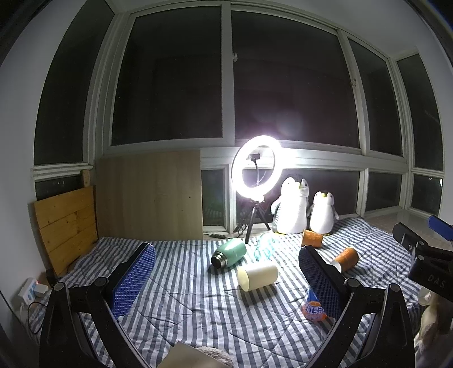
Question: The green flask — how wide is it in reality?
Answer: 0.076 meters

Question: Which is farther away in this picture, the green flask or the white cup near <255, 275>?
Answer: the green flask

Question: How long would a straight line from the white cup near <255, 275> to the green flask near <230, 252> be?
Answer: 0.146 meters

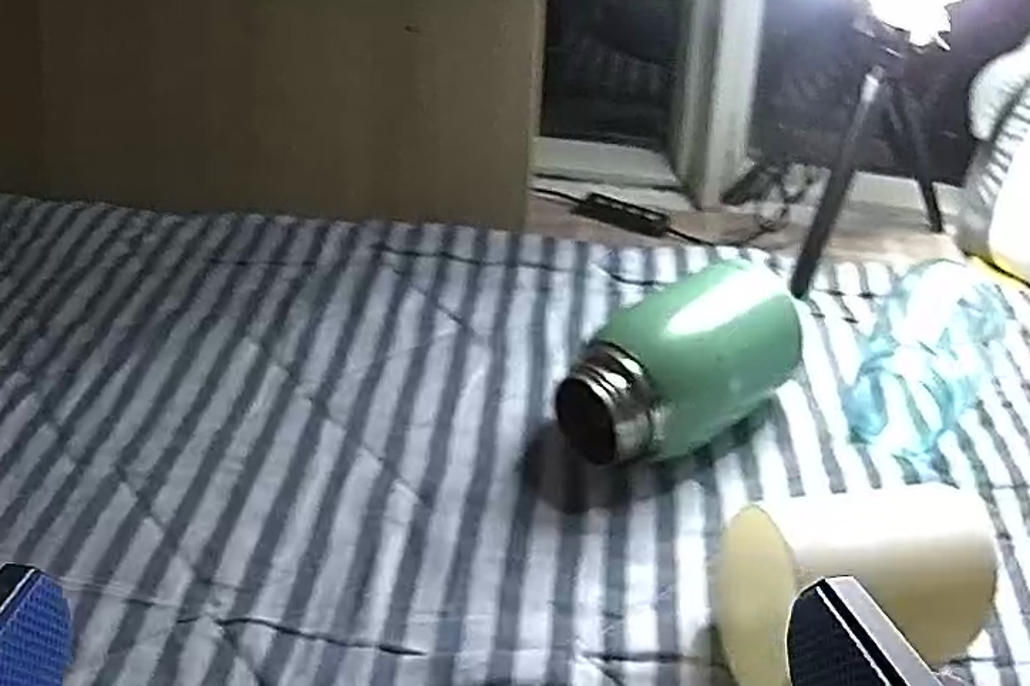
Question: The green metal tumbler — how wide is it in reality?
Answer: 0.073 meters

